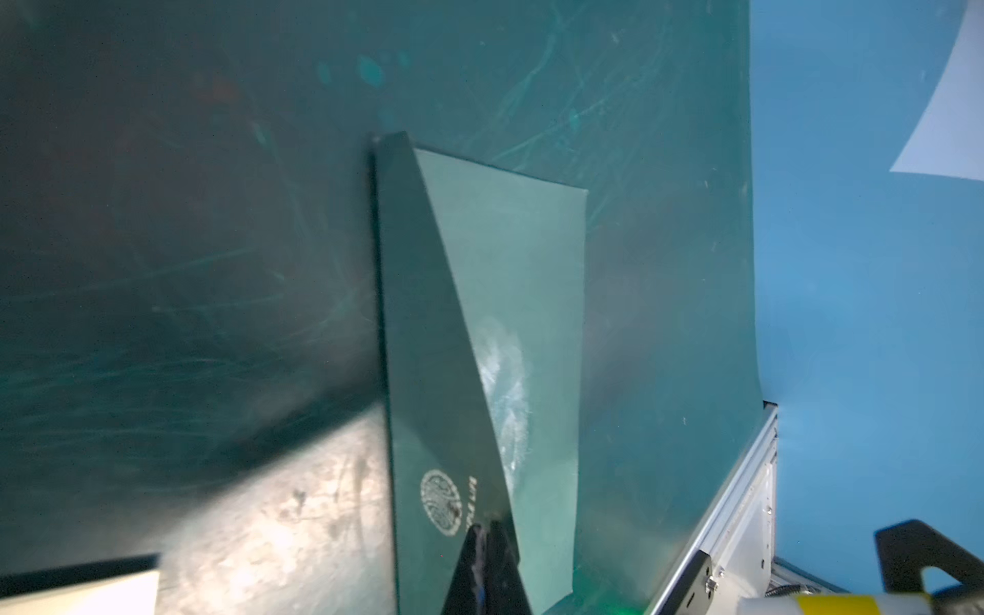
How much should the hand move in the plane normal to the approach direction to point right at the dark green envelope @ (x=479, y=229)?
0.3 centimeters left; 5.7 centimeters up
Tool tip moves 20 centimeters along its heading. Still short of the dark green envelope afterwards? Return a boolean.
False
